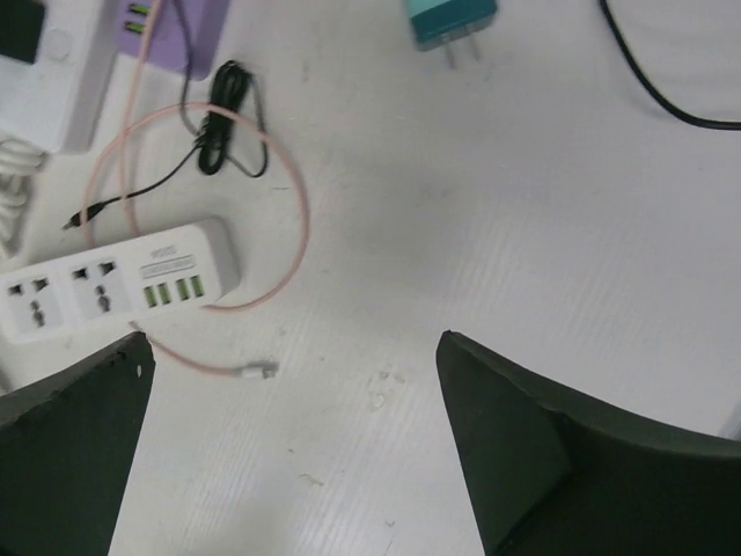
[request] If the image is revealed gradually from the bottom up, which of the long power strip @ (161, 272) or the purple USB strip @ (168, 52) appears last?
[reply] the purple USB strip
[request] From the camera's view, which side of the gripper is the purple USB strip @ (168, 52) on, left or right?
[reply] left
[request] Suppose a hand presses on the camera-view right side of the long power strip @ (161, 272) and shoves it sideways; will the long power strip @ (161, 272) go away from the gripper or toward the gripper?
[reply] away from the gripper
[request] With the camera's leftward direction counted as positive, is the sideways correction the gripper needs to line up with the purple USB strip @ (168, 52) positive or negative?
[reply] positive
